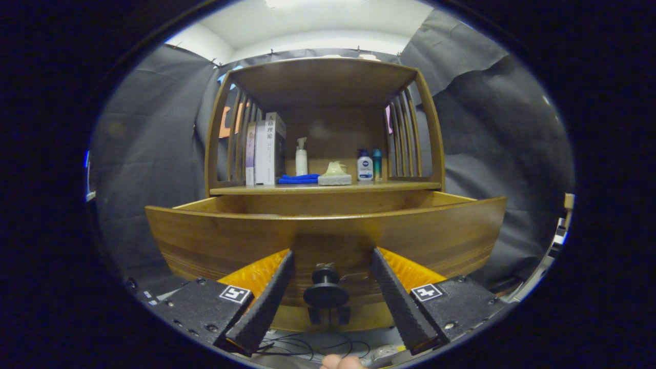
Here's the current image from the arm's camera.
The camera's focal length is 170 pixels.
(1) Answer this for the image: the sponge located at x=334, y=179 closer to the camera than the blue cloth located at x=299, y=179?
Solution: Yes
(2) Answer this for the image: point x=242, y=104 closer to the camera than the dark knob located at x=325, y=289?
Solution: No
(3) Answer this for the image: the pump bottle located at x=301, y=157 closer to the camera than the countertop located at x=257, y=190?
Solution: No
(4) Answer this for the image: point x=336, y=109 closer to the camera than point x=312, y=87?
Solution: No
(5) Answer this for the image: the wooden cabinet located at x=328, y=87 closer to the camera than point x=359, y=73?
Solution: No
(6) Answer this for the image: point x=293, y=116 closer to the camera than point x=394, y=301?
Solution: No
(7) Point x=442, y=188 is less than 60 cm from camera, true?
Solution: Yes
(8) What's the length of the vector from point x=442, y=188 to the dark knob located at x=325, y=289? Tell me briefly.
Solution: The estimated distance from the dark knob located at x=325, y=289 to point x=442, y=188 is 35.4 cm.
